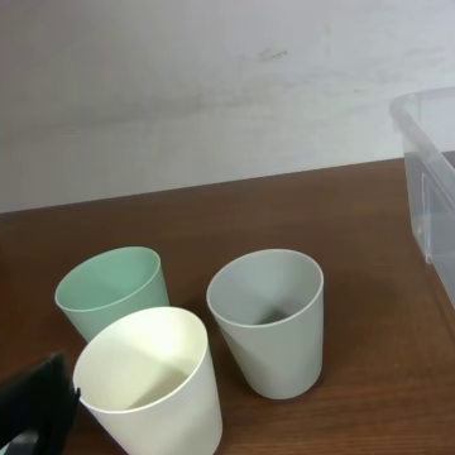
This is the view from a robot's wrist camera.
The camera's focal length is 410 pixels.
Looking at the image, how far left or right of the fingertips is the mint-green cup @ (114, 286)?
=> left by 134 mm
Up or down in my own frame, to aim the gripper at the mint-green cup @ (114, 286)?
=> down
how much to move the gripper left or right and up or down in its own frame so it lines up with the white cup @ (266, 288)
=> left by 5 mm / down by 105 mm
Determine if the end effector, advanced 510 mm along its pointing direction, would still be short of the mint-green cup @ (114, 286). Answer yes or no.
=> no
